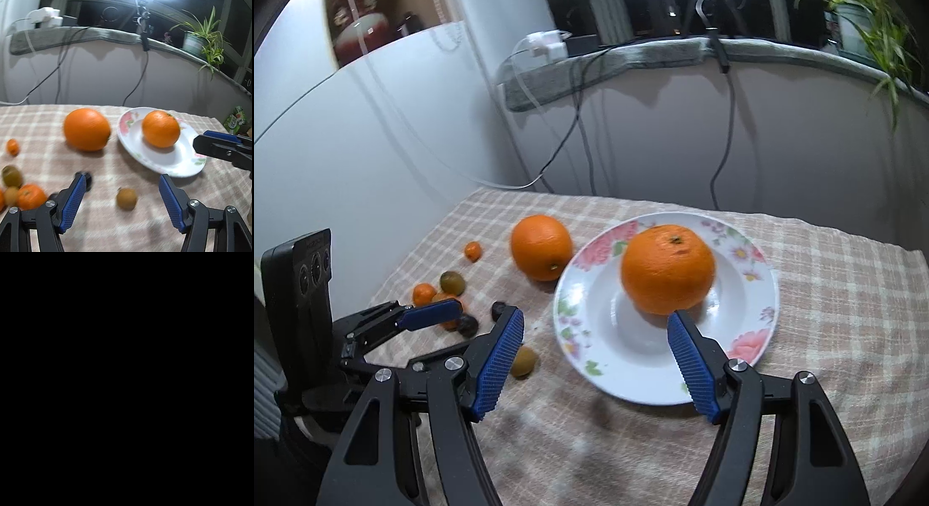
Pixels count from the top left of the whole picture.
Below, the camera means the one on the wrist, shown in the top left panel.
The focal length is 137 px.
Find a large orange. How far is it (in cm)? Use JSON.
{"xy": [161, 129], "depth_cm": 21.5}
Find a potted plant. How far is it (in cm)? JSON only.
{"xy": [202, 40], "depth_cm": 38.6}
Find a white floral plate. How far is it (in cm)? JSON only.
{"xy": [182, 164], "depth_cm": 22.1}
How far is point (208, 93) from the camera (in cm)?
54.6
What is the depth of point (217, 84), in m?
0.511
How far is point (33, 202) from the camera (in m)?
0.112
